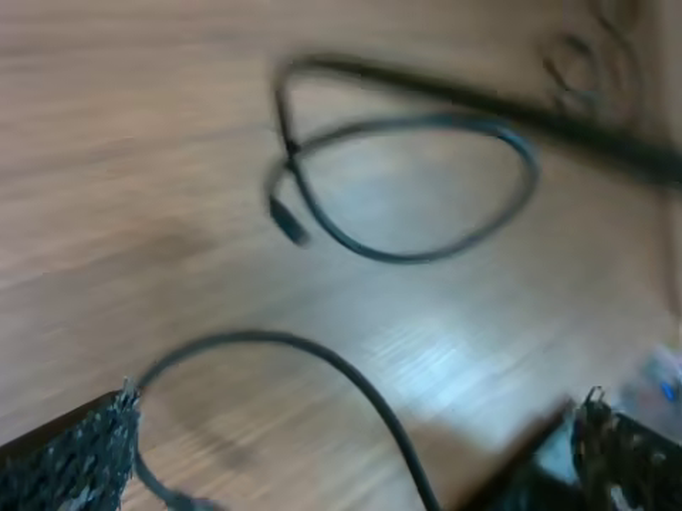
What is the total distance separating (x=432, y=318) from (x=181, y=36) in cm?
30.3

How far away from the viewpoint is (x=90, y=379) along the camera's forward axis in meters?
0.27

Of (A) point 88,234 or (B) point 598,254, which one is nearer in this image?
(A) point 88,234

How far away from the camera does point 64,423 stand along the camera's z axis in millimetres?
77

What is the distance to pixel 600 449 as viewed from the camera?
0.274 ft

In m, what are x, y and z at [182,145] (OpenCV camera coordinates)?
(-0.099, -0.069, 0.294)

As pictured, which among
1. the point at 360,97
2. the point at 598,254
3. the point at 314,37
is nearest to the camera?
the point at 314,37

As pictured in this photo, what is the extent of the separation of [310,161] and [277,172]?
29 mm

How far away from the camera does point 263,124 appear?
1.064 feet

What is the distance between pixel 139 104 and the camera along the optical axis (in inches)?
10.99

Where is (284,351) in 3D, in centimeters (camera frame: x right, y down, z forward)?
(-4.1, 7.1, 34.2)

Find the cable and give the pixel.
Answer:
[353, 379]

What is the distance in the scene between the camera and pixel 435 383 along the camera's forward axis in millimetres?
435

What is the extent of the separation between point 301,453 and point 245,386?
0.08 m

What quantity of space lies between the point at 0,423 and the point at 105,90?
0.19 meters

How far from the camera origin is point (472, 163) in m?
0.45

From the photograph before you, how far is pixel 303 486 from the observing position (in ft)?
1.17

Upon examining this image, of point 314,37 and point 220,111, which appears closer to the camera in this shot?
point 220,111
